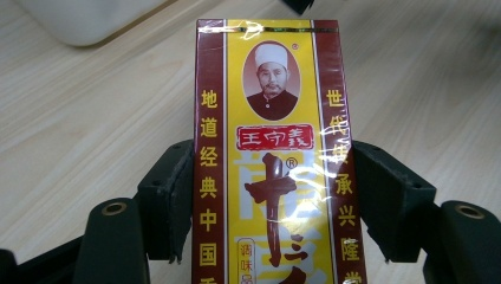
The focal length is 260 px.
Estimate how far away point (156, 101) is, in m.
0.172
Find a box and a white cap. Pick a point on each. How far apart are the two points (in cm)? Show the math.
Box: pixel (277, 234), depth: about 7.6 cm
White cap: pixel (269, 52), depth: about 9.0 cm
Difference across the image: about 5.9 cm
Depth difference = 9.0 - 7.6 = 1.4 cm
Straight-line distance = sqrt(difference across the image^2 + depth difference^2) = sqrt(5.9^2 + 1.4^2) = 6.1 cm
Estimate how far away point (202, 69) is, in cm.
8.8
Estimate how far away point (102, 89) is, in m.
0.175
